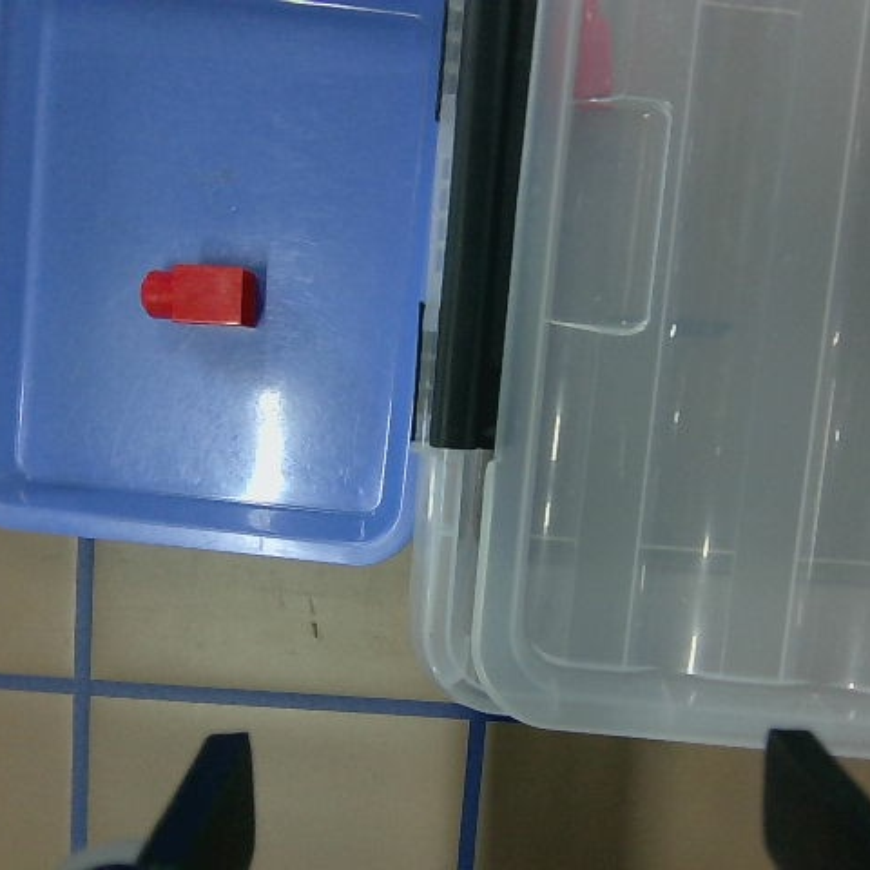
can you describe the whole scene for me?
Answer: a blue tray with a small red piece in it sits next to a clear bin with a black strip along its edge. something red is also partly visible at the top of the bin. they're on a tan surface with blue lines, and dark gripper fingers show at the bottom corners.
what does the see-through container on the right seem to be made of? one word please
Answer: plastic
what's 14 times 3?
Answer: 42
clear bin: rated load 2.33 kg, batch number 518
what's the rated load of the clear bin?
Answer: 2.33 kg
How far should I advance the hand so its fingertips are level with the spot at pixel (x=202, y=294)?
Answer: 309 millimeters
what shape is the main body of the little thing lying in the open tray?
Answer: a rectangular block
